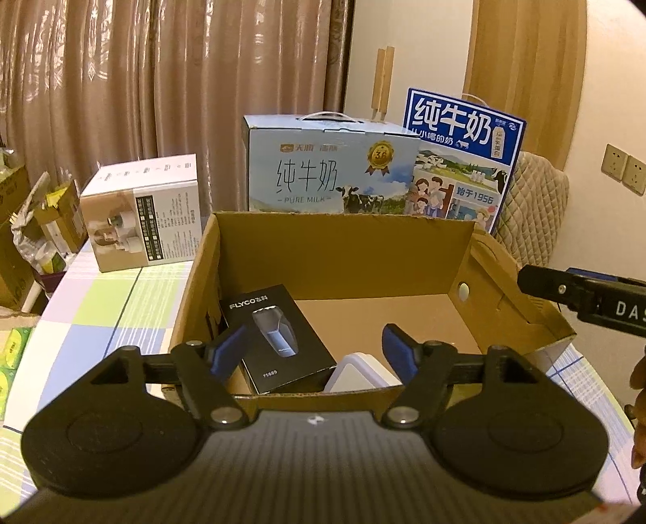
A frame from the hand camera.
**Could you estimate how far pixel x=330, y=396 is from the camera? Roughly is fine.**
It's about 15 cm away.

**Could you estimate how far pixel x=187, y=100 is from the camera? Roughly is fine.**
It's about 110 cm away.

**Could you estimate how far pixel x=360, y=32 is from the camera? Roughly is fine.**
It's about 94 cm away.

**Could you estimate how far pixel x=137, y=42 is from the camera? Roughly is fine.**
It's about 84 cm away.

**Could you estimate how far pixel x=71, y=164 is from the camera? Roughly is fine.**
It's about 104 cm away.

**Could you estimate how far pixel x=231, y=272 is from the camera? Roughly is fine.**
It's about 35 cm away.

